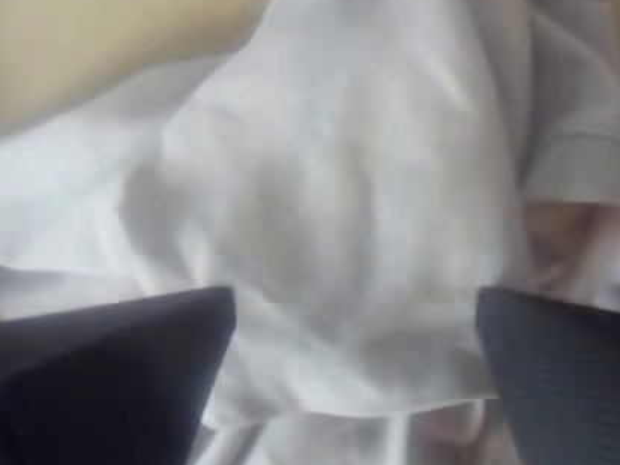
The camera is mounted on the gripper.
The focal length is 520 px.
Compare the point at (439, 341) with the point at (565, 20): which one is closer to the camera?
=> the point at (439, 341)
Compare the point at (532, 321) with the point at (587, 119): which one is closer to the camera?
=> the point at (532, 321)
Compare the point at (346, 200) with the point at (386, 443): which one is closer to the camera?
=> the point at (346, 200)
What distance separates the point at (346, 200) from the point at (439, 341) (centimeters)?
=> about 3.8 cm
Could you estimate how far the point at (316, 41) is from the camera (centimeters)?
=> about 11.8 cm
What's the spatial distance between the point at (316, 41) and the point at (532, 321) (centimeters)?
=> about 8.1 cm
Give an estimate of the distance between the point at (587, 119) and the point at (386, 443). (Unit: centimeters)
=> about 12.5 cm
